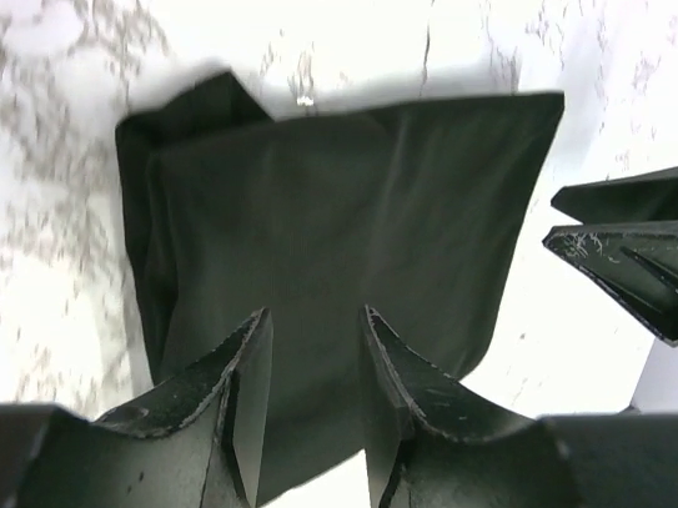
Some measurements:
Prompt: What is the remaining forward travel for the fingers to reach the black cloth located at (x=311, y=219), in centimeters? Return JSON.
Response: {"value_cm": 7}

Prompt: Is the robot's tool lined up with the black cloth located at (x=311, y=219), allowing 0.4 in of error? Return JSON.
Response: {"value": false}

